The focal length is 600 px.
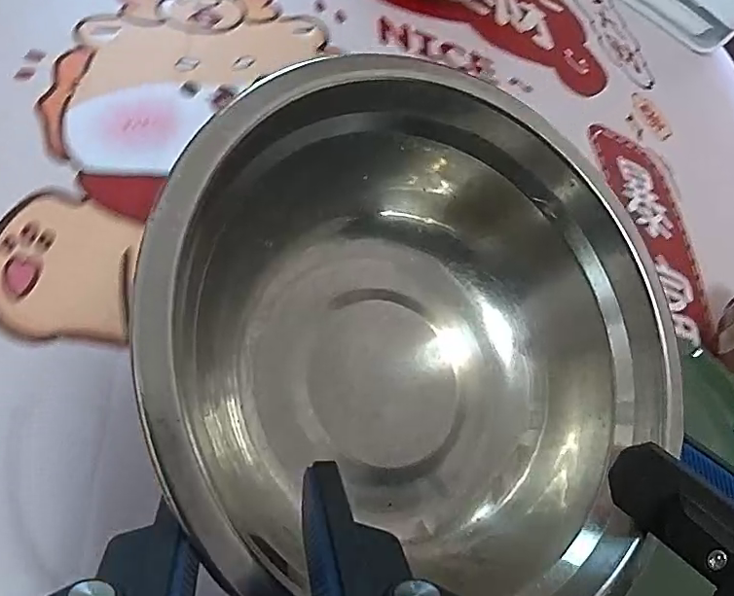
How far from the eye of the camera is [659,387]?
162 millimetres

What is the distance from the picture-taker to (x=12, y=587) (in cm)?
15.3

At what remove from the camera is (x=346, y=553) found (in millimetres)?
89

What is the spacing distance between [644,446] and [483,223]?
0.269 ft

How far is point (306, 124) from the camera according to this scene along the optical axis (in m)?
0.14

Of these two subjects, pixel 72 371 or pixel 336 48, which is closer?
pixel 72 371

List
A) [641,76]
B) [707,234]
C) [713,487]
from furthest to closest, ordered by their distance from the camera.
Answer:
[641,76] > [707,234] > [713,487]

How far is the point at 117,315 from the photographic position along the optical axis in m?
0.21

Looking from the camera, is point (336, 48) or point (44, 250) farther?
point (336, 48)

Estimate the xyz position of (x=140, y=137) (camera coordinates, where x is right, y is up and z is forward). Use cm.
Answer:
(-10.1, 7.5, 25.4)

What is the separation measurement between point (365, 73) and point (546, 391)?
109 millimetres

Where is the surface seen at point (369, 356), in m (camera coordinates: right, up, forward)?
(0.001, -0.017, 0.173)

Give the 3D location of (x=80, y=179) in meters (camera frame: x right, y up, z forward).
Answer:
(-0.120, 0.053, 0.231)

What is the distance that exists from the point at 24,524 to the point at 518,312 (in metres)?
0.18

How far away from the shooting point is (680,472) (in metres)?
0.13

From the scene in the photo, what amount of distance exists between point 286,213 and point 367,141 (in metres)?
0.03

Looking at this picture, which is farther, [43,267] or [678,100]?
[678,100]

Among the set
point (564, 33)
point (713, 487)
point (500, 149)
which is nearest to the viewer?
point (713, 487)

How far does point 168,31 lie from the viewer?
295mm

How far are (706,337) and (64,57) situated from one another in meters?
0.44

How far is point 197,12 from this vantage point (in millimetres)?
312

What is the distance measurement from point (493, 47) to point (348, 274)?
334 mm

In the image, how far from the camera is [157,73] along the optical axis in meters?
0.28
